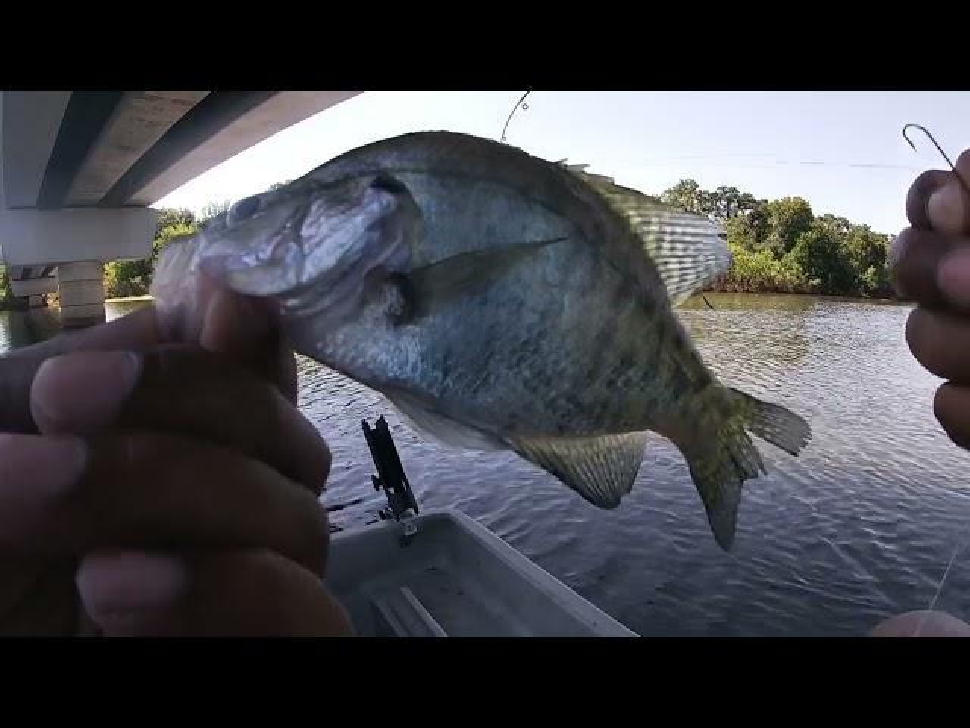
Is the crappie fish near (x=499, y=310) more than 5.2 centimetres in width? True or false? True
